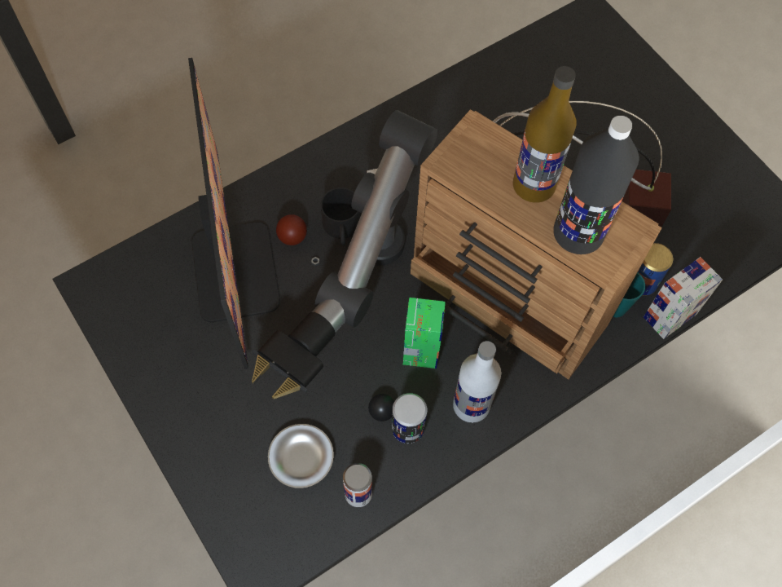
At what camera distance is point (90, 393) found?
281.4 cm

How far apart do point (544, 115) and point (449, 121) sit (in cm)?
78.9

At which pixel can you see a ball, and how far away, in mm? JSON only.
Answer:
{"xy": [291, 230], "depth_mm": 2021}

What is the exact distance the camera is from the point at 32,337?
9.478 feet

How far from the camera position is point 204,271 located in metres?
2.035

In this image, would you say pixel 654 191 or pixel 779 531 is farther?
pixel 779 531

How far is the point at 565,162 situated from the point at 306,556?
1.050 m

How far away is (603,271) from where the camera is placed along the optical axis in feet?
5.196

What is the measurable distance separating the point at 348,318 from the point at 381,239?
17.0 cm

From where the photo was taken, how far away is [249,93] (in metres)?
3.291

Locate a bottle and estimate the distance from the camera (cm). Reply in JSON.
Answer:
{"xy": [546, 141], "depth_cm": 147.5}

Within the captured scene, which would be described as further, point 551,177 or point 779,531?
point 779,531

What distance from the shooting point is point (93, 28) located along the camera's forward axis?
3.404 metres

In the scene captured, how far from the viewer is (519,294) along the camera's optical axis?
170.2 centimetres

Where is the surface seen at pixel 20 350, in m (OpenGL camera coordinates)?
(-1.123, -0.172, -2.870)

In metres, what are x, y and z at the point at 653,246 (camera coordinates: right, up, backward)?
(0.541, 0.096, -1.948)

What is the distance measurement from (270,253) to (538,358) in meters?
0.623

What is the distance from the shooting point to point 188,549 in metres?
2.624

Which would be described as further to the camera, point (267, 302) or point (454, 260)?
point (267, 302)
